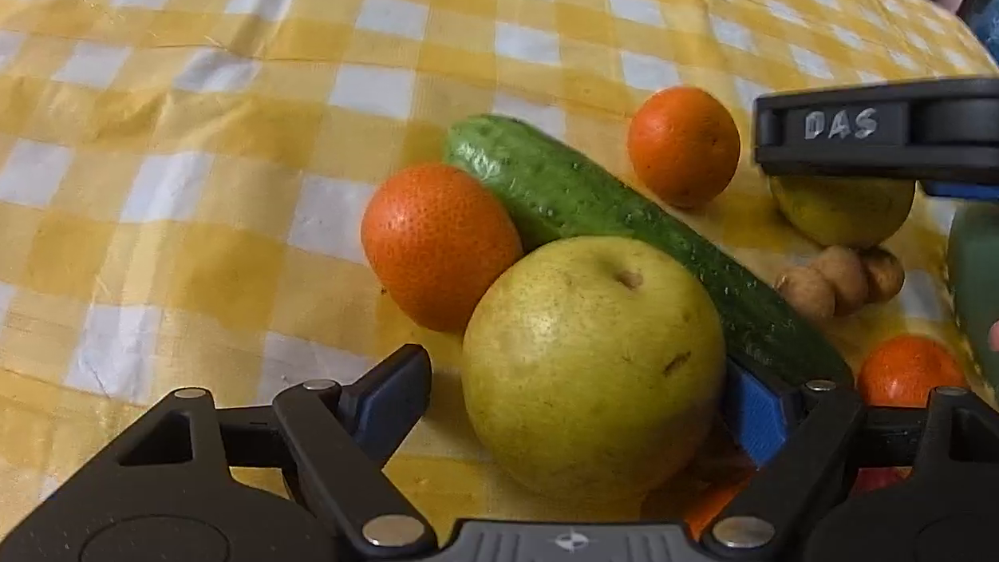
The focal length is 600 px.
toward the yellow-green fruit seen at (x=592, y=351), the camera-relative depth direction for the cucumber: closer
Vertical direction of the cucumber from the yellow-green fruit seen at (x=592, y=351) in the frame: up
